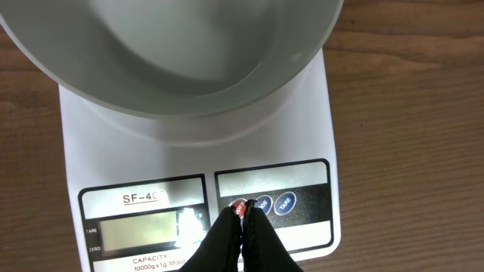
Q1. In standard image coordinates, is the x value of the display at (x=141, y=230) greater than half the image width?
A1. no

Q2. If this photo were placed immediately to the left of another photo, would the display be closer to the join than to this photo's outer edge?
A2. no

